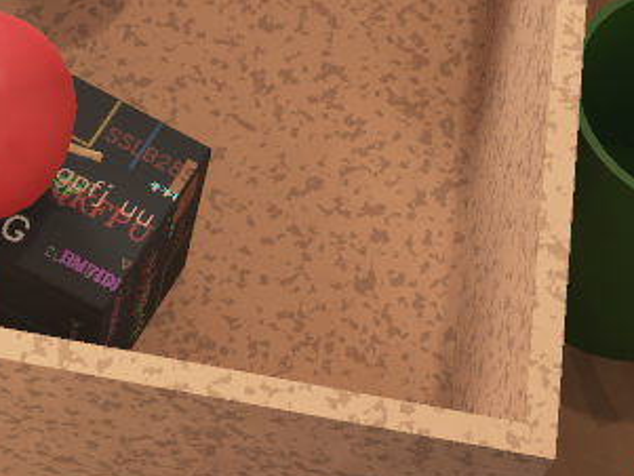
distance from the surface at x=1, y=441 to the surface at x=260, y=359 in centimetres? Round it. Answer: 12
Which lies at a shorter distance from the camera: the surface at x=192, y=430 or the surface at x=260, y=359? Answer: surface at x=192, y=430
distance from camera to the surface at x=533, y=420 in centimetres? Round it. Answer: 57
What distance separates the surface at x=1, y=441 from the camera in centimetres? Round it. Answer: 60
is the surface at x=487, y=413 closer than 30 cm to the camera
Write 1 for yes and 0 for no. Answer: 0
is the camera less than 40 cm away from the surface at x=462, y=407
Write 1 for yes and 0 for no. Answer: 0
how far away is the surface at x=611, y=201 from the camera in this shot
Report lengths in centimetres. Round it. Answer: 66
